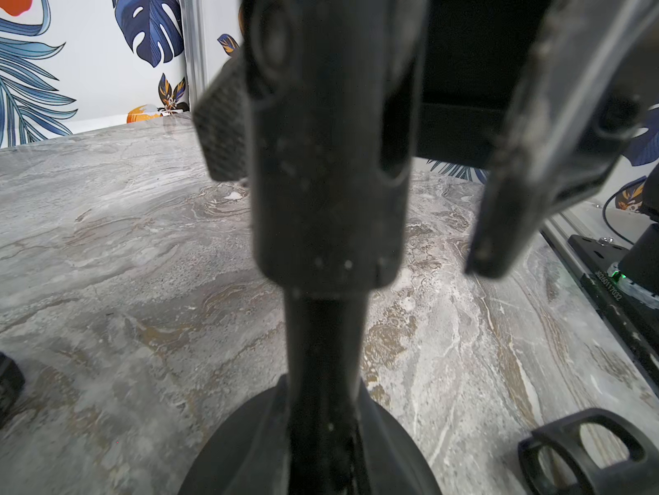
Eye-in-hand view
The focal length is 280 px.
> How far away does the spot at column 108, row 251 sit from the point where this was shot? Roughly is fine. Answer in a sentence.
The range from the camera to the spot at column 108, row 251 is 231mm.
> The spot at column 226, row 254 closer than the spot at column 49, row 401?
No
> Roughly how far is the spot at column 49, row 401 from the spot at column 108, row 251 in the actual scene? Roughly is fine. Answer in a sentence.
The estimated distance from the spot at column 108, row 251 to the spot at column 49, row 401 is 123mm.
